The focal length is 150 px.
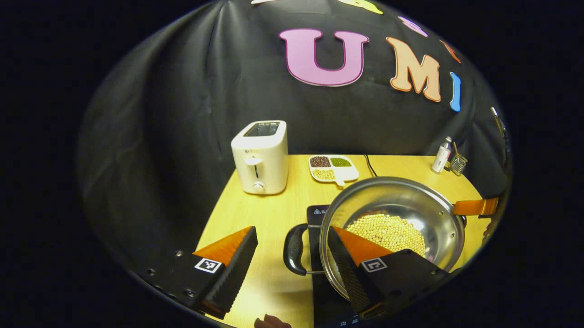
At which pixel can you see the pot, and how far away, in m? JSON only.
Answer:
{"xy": [402, 205], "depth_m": 0.205}

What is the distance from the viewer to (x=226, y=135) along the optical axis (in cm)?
50.1

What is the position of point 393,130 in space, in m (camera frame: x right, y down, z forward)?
(0.422, -0.160, 0.492)

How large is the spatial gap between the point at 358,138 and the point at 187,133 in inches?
24.65

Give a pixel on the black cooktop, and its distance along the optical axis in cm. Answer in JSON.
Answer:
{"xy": [315, 257], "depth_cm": 19.2}

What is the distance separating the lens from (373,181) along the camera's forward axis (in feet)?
0.666

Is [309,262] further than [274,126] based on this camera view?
No

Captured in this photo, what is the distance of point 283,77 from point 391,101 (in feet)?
1.332

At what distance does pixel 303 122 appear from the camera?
0.508m

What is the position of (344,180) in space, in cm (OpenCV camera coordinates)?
(15.5, 5.5, 40.7)

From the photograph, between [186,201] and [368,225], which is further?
[186,201]

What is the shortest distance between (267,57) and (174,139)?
1.382 ft

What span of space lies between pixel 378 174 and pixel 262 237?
0.422 metres

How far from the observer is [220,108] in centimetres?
44.0

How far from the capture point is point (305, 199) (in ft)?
1.155

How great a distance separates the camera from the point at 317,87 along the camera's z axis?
421 mm

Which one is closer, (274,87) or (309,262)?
(309,262)

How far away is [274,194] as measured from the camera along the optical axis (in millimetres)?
368

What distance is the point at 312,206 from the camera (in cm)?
27.7
